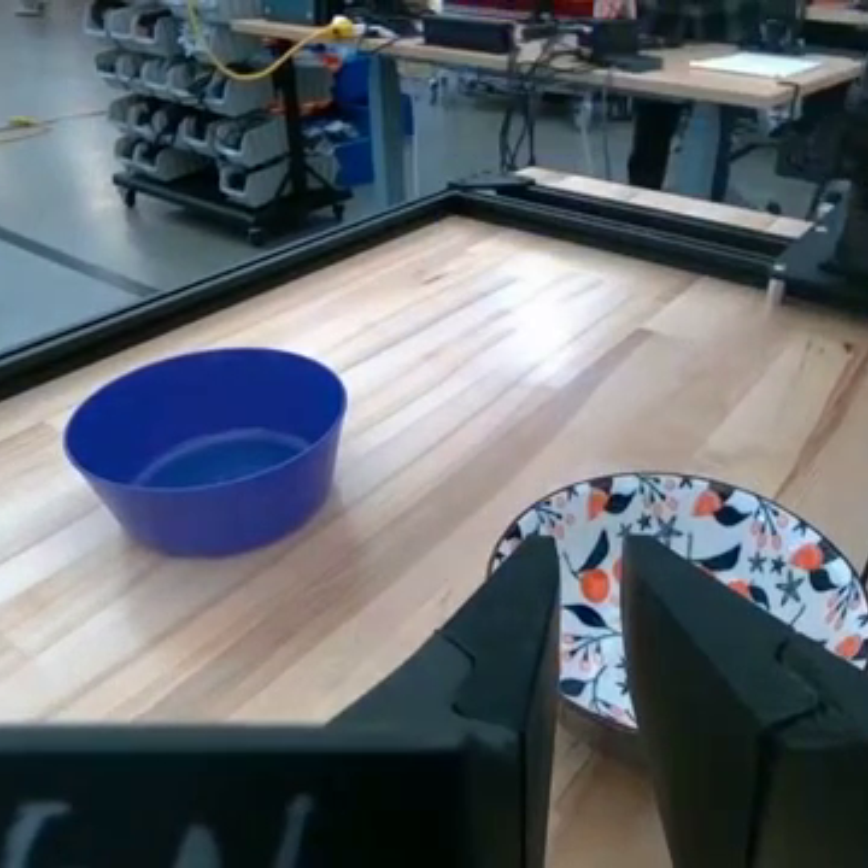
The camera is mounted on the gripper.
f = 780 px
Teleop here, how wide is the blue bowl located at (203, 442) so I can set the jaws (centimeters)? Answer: About 11.1 centimeters
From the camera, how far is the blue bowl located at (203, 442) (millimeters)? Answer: About 397 millimeters
